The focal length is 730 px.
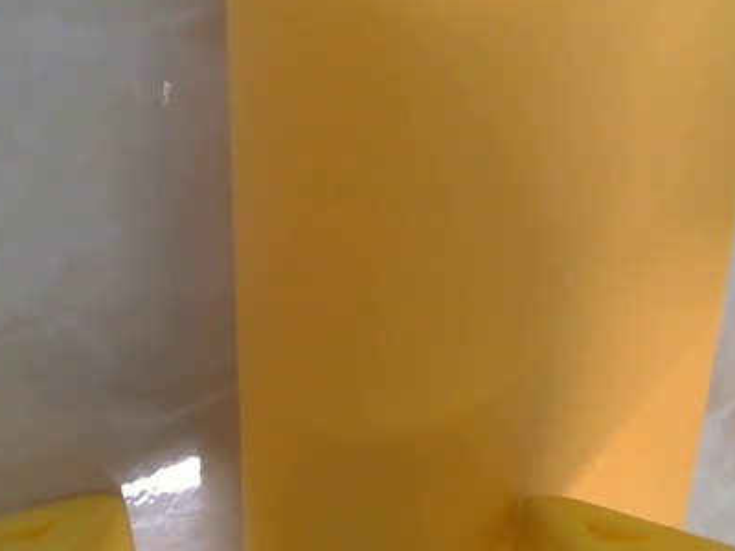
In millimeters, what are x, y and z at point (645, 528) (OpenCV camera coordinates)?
(30, 28, 81)

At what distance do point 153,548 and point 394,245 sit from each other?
5.0 centimetres

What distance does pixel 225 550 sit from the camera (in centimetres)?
9.8

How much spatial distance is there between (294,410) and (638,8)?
70mm

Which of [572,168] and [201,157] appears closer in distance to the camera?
[201,157]

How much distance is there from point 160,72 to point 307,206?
23 millimetres

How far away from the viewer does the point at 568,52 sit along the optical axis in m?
0.095

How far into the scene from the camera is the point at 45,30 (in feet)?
0.228

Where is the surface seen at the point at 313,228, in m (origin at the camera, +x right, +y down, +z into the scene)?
(-0.007, -0.006, 0.087)

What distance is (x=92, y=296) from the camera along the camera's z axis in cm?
8.0

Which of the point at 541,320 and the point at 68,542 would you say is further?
the point at 541,320

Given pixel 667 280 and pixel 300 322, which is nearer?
pixel 300 322

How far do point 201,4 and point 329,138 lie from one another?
0.067 feet

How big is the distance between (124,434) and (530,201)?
0.060 m

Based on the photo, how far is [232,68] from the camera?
7.9cm

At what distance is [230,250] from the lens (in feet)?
0.279

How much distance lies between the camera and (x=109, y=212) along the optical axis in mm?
78

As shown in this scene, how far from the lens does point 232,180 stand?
8.2cm

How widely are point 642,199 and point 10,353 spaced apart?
0.088 metres

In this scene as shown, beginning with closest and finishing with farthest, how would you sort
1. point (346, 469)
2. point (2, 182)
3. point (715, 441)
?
point (2, 182)
point (346, 469)
point (715, 441)

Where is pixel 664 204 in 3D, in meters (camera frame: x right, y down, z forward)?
(0.044, -0.011, 0.111)

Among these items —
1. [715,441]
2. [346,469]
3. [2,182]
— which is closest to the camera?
[2,182]

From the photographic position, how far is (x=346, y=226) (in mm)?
88
